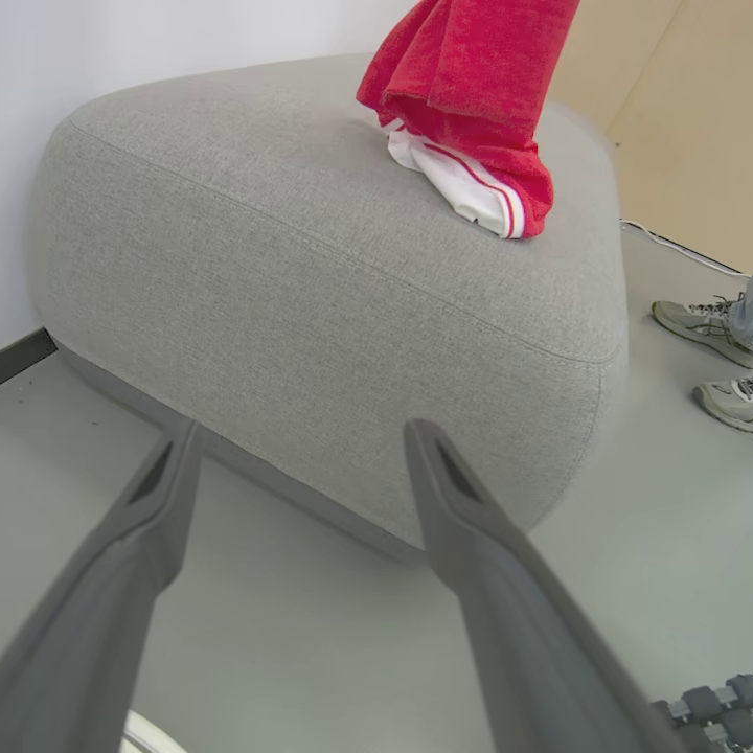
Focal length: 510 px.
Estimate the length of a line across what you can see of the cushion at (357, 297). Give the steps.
True size ~ 50.5 cm
Edge pixels: (28, 209), (626, 369)
Size in pixels = sqrt((626 - 28)**2 + (369 - 209)**2) = 619 px
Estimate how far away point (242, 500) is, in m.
0.556
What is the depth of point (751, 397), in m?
0.911
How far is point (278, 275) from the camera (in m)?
0.384
